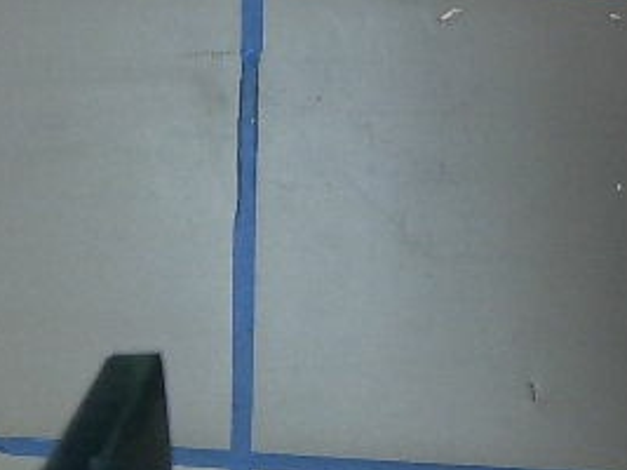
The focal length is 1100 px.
Estimate, in the real 3D scene, the distance from the surface at [414, 88] to the surface at [318, 175]. No need to be exact. Answer: 6 cm
The surface at [412, 179] is how far from the camera? No need to be exact. Answer: 50 cm
The surface at [174, 226] and the surface at [125, 283]: distance? No need to be exact. Answer: 4 cm
Determine whether the surface at [125, 283] is located at a distance greater than 30 cm from the camera. Answer: yep
What distance separates the surface at [442, 287] from the camera? No need to be exact. Answer: 51 cm
Report the depth value at the surface at [167, 179]. No need to be exact. Answer: 51 cm
Please report the distance between the lens and the surface at [174, 226]. No need to be exact. Answer: 52 cm
Are the camera and the surface at [414, 88] separated by more than 40 cm? Answer: yep
